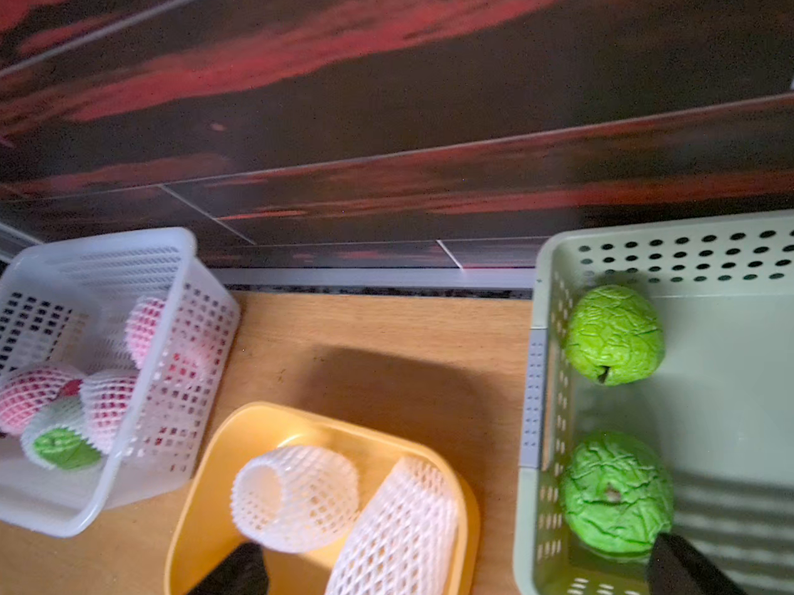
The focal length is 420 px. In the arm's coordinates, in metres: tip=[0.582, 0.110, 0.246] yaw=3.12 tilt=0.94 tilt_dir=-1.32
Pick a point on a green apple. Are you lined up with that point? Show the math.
Green apple: pixel (616, 336)
Going straight down, the gripper lands at: (567, 540)
Gap right in the image ≈ 0.048 m
Gap up in the image ≈ 0.110 m
Image right, in the arm's axes = (cos(yaw), sin(yaw)) = (cos(3.12), sin(3.12)) = (-1.000, 0.022)
Image up, in the arm's axes = (-sin(yaw), cos(yaw)) = (-0.022, -1.000)
Move = gap right × image right + gap up × image up = 0.048 × (-1.000, 0.022) + 0.110 × (-0.022, -1.000) = (-0.050, -0.109) m
Goal = tip + move = (0.582, 0.110) + (-0.050, -0.109) = (0.532, 0.001) m
Distance to move = √((-0.050)² + (-0.109)²) = 0.120 m
Lined up (within 0.02 m)? 0.120 ≥ 0.02, so no
